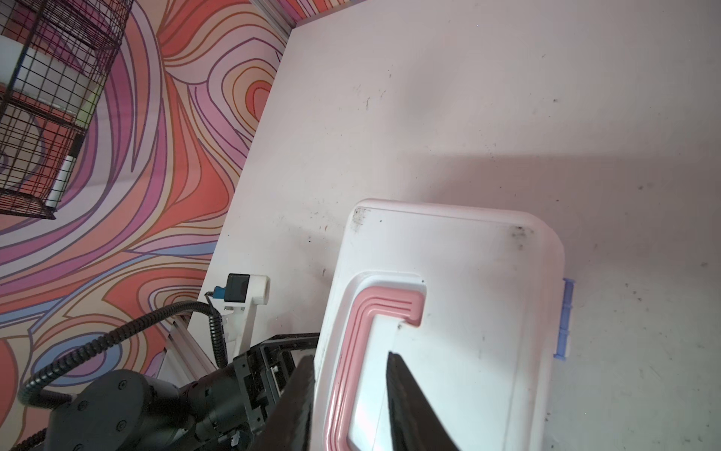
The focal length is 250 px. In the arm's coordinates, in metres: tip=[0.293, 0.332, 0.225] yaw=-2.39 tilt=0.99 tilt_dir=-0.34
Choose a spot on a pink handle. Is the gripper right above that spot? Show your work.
Pink handle: pixel (396, 303)
Going straight down, the gripper lands at: (418, 352)
Error right in the picture ≈ -0.012 m
Error up in the picture ≈ 0.029 m
Picture right, in the arm's axes = (cos(yaw), sin(yaw)) = (cos(-2.39), sin(-2.39)) = (-0.731, -0.683)
Picture up, in the arm's axes = (-sin(yaw), cos(yaw)) = (0.683, -0.731)
Move = error right · picture right + error up · picture up = -0.012 · (-0.731, -0.683) + 0.029 · (0.683, -0.731) = (0.029, -0.013) m
New position = tip + move = (0.293, 0.332) + (0.029, -0.013) = (0.322, 0.319) m
Distance to move = √(0.029² + (-0.013)²) = 0.032 m
Lined up (within 0.02 m)? 0.032 ≥ 0.02, so no
